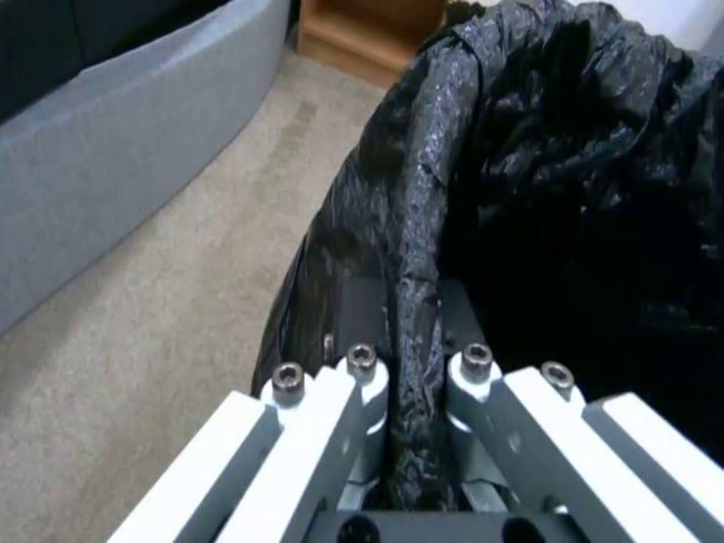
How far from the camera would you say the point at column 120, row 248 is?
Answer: 21.3 in
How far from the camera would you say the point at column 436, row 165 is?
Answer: 4.5 in
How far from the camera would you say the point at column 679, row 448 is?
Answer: 2.7 in
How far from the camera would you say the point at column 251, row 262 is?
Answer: 23.3 in
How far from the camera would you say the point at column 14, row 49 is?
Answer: 14.0 in
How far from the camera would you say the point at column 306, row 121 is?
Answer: 34.4 in
